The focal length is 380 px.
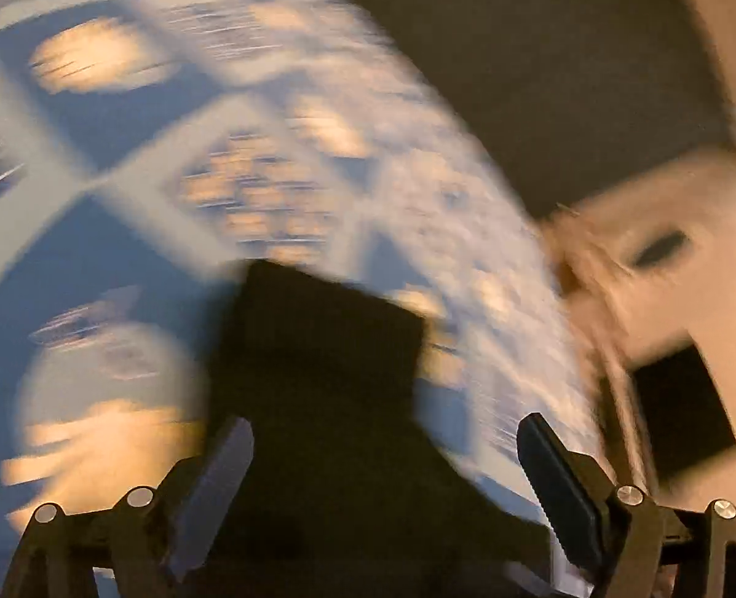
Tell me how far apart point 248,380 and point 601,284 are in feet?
8.252

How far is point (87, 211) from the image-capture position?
18.8 cm

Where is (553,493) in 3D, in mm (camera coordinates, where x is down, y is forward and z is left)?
(51, 81, -49)

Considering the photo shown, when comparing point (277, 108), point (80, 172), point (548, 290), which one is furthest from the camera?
point (548, 290)

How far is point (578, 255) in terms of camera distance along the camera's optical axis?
2442 mm

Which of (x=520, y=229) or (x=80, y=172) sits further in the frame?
(x=520, y=229)

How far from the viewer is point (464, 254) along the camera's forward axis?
2.238ft

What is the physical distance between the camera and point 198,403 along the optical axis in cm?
19.9

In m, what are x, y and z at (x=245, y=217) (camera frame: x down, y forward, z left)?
(-0.068, 0.299, 0.103)

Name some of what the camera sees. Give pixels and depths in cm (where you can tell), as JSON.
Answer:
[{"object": "bedspread", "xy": [76, 214], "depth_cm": 18.1}, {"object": "dark square", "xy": [685, 410], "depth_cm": 132.6}, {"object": "pants", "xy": [334, 398]}]

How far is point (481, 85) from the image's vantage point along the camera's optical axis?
242.9 centimetres

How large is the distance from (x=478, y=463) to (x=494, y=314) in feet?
1.083

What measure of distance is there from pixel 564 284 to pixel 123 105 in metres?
2.764

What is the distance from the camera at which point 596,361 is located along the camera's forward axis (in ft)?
6.282

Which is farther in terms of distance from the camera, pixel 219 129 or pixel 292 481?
pixel 219 129

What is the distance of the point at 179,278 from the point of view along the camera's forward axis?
22.7 centimetres

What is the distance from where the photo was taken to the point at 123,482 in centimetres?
14.2

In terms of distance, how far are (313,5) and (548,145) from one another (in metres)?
2.466
